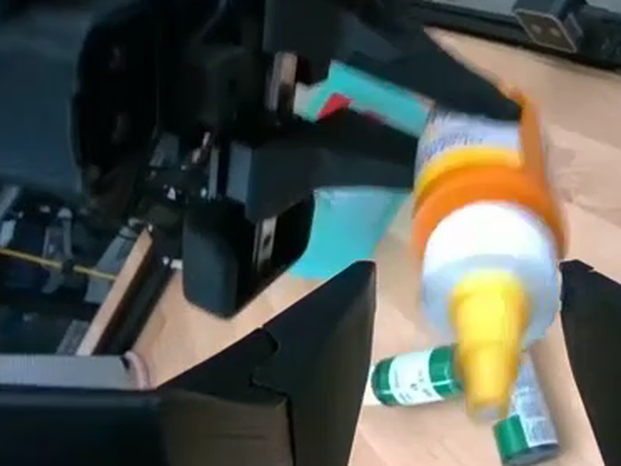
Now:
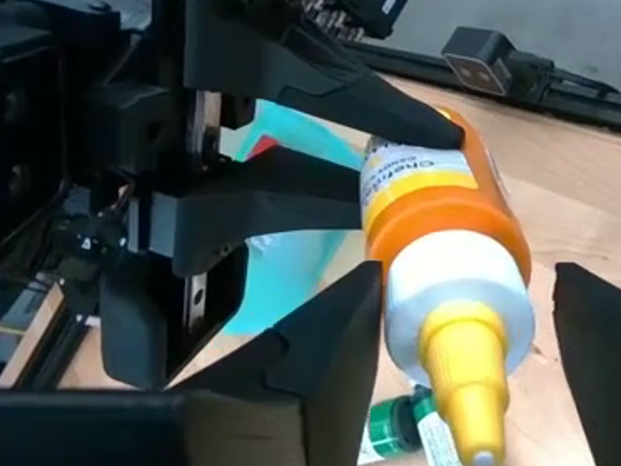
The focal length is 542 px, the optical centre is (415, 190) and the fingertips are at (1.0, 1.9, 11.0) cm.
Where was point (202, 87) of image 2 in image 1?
[280, 48]
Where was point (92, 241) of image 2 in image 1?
[177, 191]
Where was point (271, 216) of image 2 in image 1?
[335, 172]
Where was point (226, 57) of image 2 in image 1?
[302, 21]
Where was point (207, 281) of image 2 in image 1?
[276, 227]
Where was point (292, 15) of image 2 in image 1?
out of view
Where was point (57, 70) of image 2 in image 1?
[155, 31]
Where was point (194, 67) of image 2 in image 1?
[273, 29]
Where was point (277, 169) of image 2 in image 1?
[343, 130]
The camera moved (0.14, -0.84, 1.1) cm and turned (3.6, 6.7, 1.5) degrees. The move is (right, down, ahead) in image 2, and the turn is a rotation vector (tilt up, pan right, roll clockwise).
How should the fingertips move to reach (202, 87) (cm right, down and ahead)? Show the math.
Match in image 1: (280, 48)
Lens distortion: small
With the camera's turn undone = (280, 48) rotated by (-3.6, -6.7, -1.5) degrees = (209, 84)
Disparity in x = 209 - 202 = 7 px, too small to triangulate
Depth: about 14.3 cm
Right of the camera = (x - centre x) * depth / focal length = (202 - 415) * 14.3 / 542 = -5.6 cm
Down from the camera = (y - centre y) * depth / focal length = (87 - 190) * 14.3 / 542 = -2.7 cm
Offset = (right, down, depth) - fingertips = (-5.6, -2.7, 14.3) - (1.0, 1.9, 11.0) = (-6.6, -4.6, 3.3) cm
Between the fingers? no
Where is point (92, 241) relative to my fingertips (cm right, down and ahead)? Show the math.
Match in image 1: (177, 191)
Lens distortion: small
With the camera's turn undone = (177, 191) rotated by (-3.6, -6.7, -1.5) degrees = (97, 234)
Disparity in y = 234 - 241 = -7 px, too small to triangulate
Depth: about 16.8 cm
Right of the camera = (x - centre x) * depth / focal length = (92 - 415) * 16.8 / 542 = -10.0 cm
Down from the camera = (y - centre y) * depth / focal length = (241 - 190) * 16.8 / 542 = 1.6 cm
Offset = (right, down, depth) - fingertips = (-10.0, 1.6, 16.8) - (1.0, 1.9, 11.0) = (-11.0, -0.3, 5.8) cm
Between the fingers? no
